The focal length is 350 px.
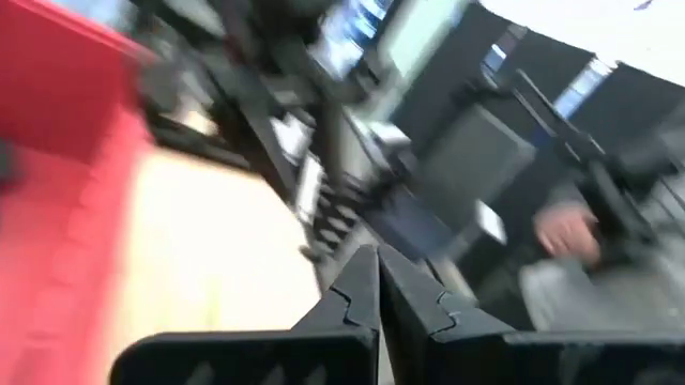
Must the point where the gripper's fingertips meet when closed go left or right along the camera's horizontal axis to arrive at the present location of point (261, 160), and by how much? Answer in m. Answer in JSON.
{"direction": "left", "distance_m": 0.064}

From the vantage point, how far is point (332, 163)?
246mm

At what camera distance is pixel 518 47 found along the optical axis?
2.783 m

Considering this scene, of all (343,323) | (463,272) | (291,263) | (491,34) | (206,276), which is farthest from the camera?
(491,34)

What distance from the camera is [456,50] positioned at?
10.819 ft

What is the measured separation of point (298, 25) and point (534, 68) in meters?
2.948

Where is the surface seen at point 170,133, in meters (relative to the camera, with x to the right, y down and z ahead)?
(-0.333, -0.120, 0.658)

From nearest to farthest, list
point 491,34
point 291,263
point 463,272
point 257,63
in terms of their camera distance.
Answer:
point 257,63, point 291,263, point 463,272, point 491,34

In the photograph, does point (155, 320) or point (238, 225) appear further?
point (238, 225)

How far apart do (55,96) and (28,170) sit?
103mm

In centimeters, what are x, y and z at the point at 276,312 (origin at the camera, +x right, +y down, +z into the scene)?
(-9.9, 16.8, 49.8)

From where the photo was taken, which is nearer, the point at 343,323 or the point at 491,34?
the point at 343,323

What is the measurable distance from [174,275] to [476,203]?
160.1 cm

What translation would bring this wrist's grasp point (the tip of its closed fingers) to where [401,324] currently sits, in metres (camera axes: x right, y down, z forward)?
(0.003, 0.011, -0.029)

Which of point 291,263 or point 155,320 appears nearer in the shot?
point 155,320

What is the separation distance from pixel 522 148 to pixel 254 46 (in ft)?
5.706

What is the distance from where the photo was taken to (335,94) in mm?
243

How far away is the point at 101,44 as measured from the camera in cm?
42.2

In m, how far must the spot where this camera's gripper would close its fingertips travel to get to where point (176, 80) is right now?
0.165

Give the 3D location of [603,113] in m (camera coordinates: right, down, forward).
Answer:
(1.604, -0.512, 2.133)

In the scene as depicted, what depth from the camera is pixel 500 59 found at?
9.445ft

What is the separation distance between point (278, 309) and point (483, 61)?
314.8 centimetres

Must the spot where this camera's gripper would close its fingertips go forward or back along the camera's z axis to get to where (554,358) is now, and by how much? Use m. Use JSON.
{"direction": "back", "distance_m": 0.073}

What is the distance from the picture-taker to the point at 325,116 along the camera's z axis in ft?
0.820

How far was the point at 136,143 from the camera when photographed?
305 millimetres

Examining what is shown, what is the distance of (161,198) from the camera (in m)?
0.549

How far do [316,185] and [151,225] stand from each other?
1.084 feet
